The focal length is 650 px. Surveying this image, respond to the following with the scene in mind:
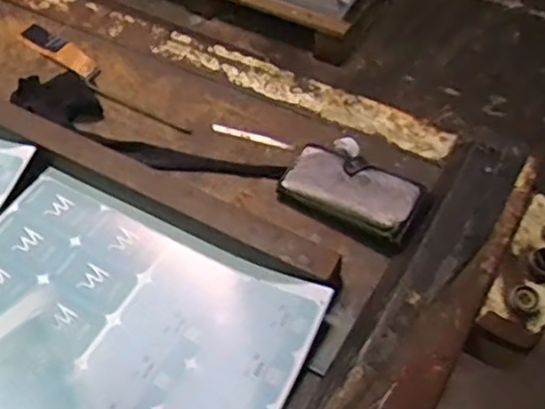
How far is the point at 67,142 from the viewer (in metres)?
0.76

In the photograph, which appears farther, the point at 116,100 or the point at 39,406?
the point at 116,100

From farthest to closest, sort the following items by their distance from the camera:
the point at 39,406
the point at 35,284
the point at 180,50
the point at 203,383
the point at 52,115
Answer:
the point at 180,50 > the point at 52,115 > the point at 35,284 > the point at 203,383 > the point at 39,406

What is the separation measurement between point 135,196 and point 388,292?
30.3cm

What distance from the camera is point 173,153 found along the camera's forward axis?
806 millimetres

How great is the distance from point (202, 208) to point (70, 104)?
26.3 centimetres

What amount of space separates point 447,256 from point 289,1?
4.822 ft

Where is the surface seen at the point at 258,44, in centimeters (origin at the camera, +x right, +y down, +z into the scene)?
(-4.6, -51.7, 210.4)

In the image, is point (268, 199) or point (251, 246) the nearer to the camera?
point (251, 246)

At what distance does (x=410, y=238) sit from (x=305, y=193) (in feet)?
0.42

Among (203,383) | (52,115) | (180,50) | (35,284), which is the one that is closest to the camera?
(203,383)

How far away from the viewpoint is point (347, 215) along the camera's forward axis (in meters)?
0.72

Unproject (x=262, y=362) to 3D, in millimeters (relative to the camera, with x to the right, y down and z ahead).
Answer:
(-10, 154, 633)

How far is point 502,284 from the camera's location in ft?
2.16

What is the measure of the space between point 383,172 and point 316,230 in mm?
101

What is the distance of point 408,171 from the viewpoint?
29.63 inches

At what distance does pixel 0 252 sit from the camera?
2.354 ft

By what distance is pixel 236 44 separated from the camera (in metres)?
2.12

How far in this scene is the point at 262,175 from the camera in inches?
30.17

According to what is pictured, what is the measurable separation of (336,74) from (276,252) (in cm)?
149.4

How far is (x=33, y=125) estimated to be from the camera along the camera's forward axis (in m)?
0.77

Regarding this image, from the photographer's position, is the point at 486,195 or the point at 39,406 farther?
the point at 486,195

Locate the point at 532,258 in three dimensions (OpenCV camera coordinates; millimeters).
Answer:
(266, 55, 681)
